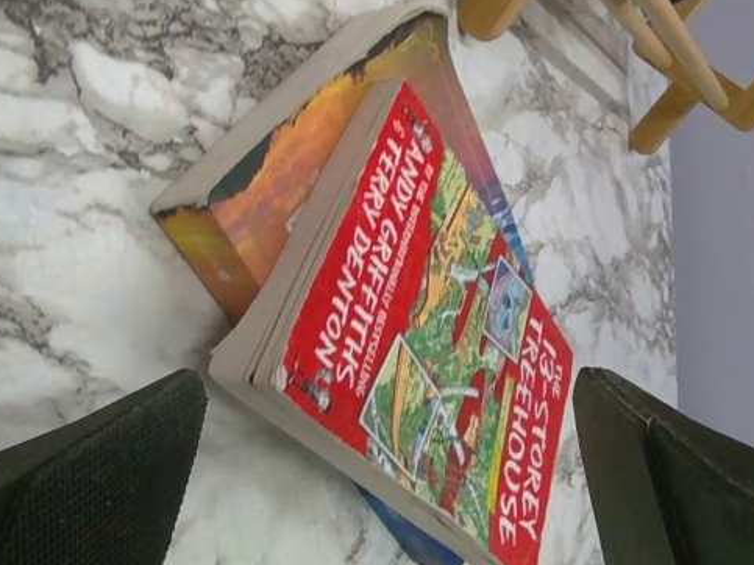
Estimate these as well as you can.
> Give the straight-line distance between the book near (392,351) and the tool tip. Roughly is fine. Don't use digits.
three inches
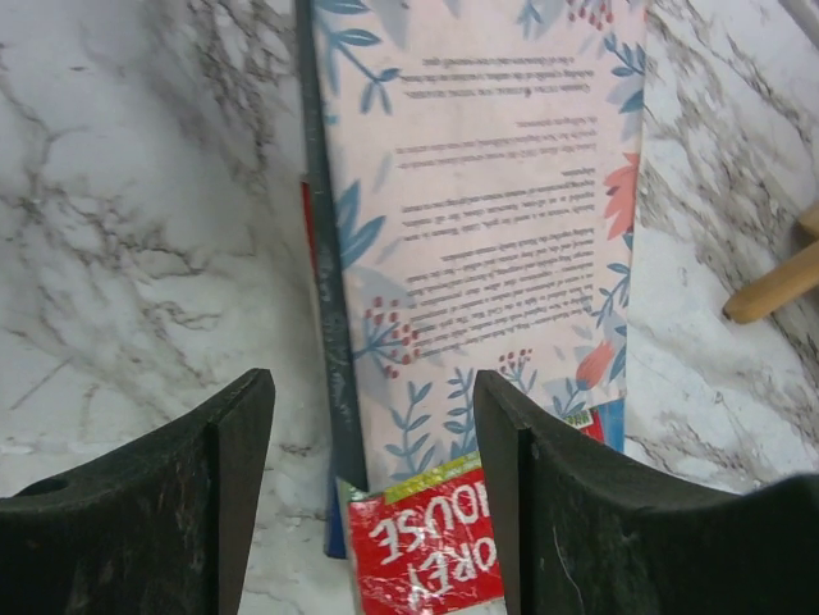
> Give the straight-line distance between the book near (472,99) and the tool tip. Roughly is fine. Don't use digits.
four inches
